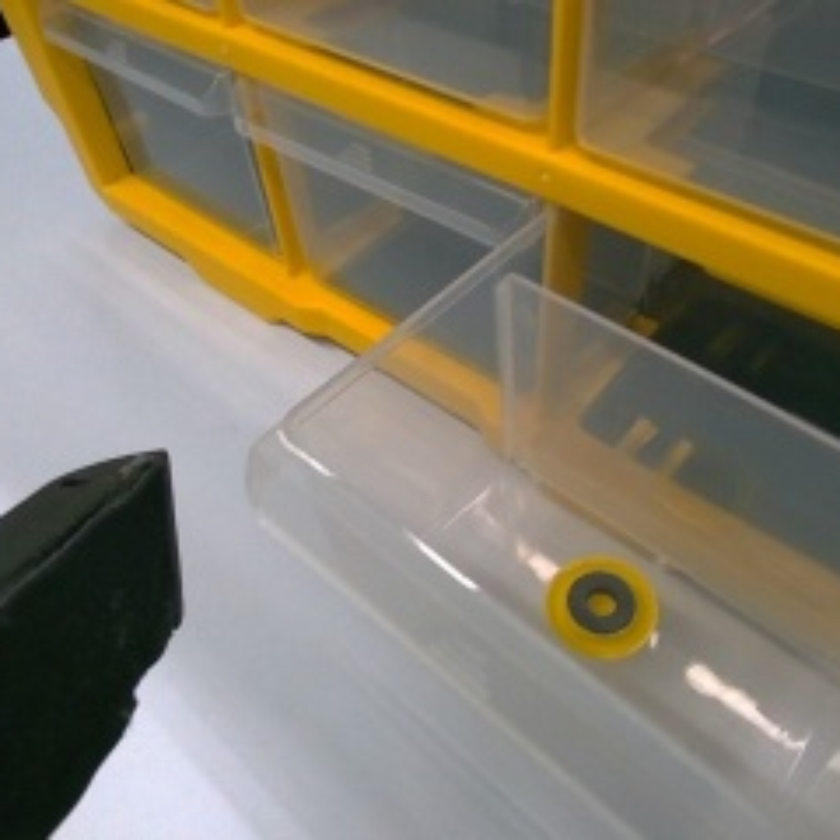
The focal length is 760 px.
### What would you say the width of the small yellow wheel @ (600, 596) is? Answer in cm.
Roughly 2.8 cm.

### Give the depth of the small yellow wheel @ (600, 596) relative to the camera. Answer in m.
Roughly 0.205 m.

